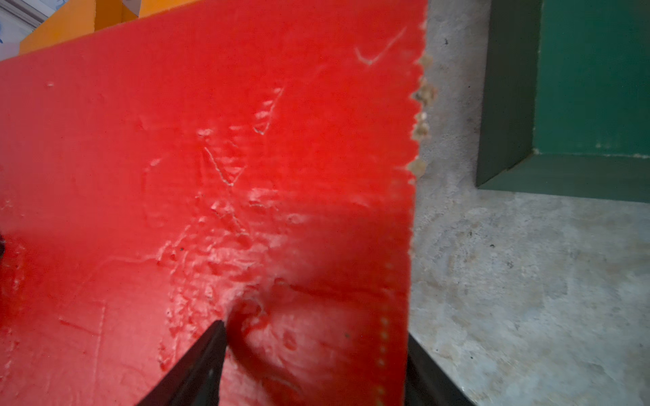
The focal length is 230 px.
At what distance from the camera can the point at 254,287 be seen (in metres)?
0.092

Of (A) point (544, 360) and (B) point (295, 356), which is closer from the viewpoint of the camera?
(B) point (295, 356)

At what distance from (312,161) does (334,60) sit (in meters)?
0.030

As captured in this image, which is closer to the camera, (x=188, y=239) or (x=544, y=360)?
(x=188, y=239)

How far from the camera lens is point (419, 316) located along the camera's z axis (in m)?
0.252

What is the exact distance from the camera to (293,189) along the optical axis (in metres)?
0.082

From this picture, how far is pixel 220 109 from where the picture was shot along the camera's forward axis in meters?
0.090

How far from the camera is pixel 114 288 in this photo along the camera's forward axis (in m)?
0.122

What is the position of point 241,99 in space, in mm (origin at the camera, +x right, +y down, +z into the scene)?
(-26, -36, 85)

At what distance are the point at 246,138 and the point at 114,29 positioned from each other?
0.303 feet

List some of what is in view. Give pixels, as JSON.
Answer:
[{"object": "dark green shoebox", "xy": [593, 76]}]

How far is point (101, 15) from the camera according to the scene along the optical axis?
1.270 feet

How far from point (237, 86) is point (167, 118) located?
0.041 metres

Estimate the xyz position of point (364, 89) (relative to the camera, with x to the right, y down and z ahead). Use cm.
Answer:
(1.6, -3.2, 6.8)

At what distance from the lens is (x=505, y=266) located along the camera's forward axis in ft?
0.761

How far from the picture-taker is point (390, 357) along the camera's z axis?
0.073 metres

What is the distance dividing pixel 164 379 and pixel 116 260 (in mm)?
86

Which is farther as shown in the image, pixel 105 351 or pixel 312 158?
pixel 105 351
